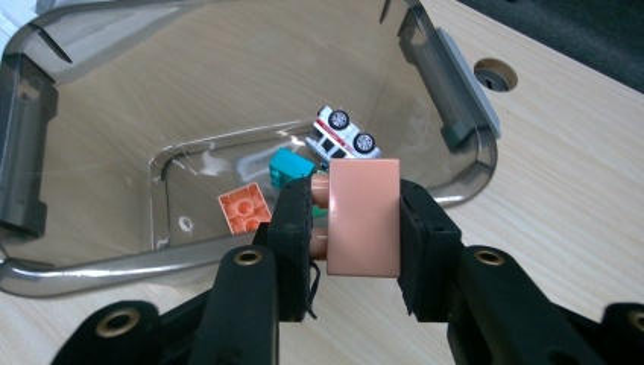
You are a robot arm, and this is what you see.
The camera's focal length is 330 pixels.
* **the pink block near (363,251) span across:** 0.8 inches.
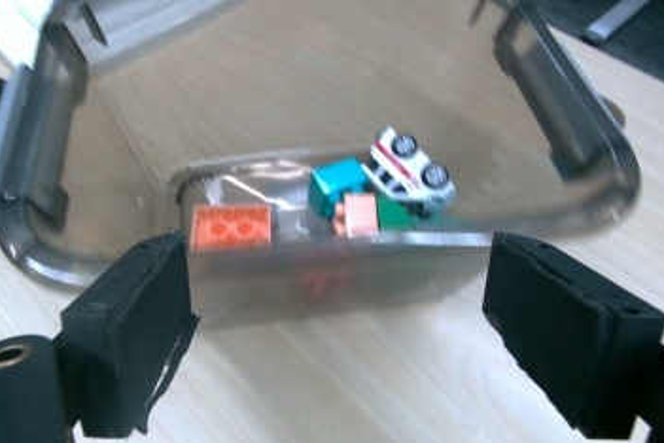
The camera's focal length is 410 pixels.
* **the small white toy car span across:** 1.4 inches.
